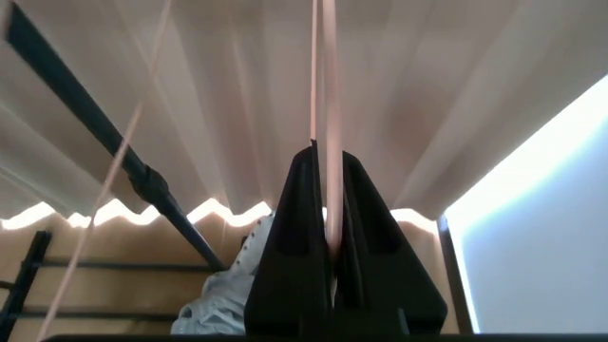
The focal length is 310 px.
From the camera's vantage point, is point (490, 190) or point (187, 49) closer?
point (187, 49)

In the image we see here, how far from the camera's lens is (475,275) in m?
0.900

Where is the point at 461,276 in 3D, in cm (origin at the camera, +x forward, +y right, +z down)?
(96.4, 49.7, 33.2)

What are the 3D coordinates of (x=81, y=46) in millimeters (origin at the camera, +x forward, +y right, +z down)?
(460, -337, -190)

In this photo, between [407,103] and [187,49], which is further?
[407,103]

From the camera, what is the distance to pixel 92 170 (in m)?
0.743

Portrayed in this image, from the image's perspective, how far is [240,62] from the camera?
53.9 centimetres

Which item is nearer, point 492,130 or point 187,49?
point 187,49

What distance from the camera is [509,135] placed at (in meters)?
0.716

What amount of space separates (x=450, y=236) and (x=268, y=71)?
83.6cm

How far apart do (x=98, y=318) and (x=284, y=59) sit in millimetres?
869

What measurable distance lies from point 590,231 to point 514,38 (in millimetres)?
400

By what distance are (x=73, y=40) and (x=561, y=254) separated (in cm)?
97.8

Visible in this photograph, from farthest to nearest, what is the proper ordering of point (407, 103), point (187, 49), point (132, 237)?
point (132, 237) → point (407, 103) → point (187, 49)

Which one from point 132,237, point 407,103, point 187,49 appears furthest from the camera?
point 132,237

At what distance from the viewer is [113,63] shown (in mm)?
497

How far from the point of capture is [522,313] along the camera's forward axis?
2.390ft

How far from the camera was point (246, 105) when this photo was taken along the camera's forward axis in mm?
634

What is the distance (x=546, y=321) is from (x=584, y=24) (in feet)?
1.961

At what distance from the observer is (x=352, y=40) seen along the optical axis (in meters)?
0.529

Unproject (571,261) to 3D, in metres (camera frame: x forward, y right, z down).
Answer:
(0.621, 0.546, 0.184)

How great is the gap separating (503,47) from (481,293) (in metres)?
0.673

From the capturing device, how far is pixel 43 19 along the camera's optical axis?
1.371ft
